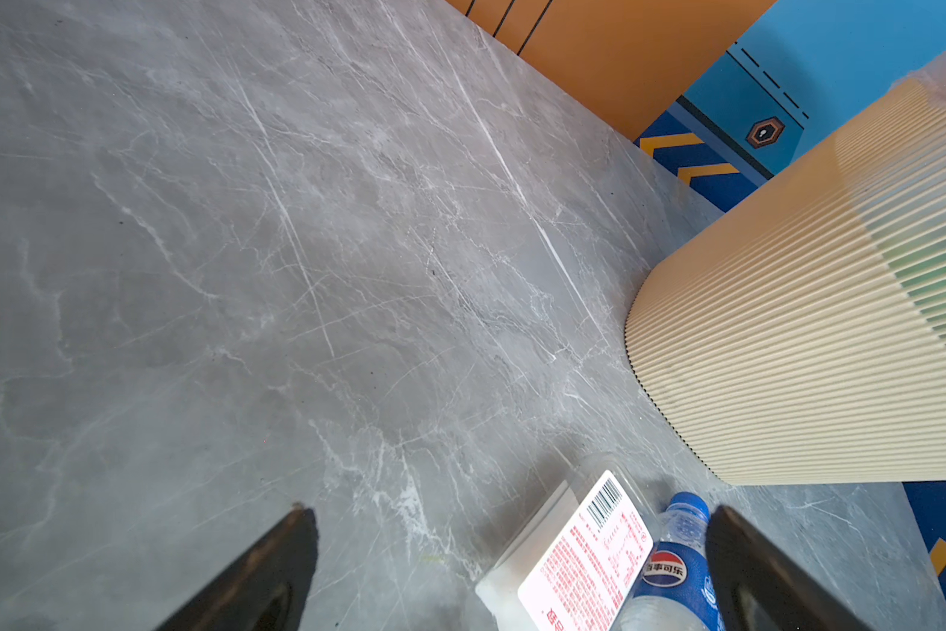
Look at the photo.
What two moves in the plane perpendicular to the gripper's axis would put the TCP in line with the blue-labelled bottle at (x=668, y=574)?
Go 9.5 centimeters right and 15.9 centimeters down.
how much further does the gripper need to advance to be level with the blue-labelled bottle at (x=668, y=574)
8.6 centimeters.
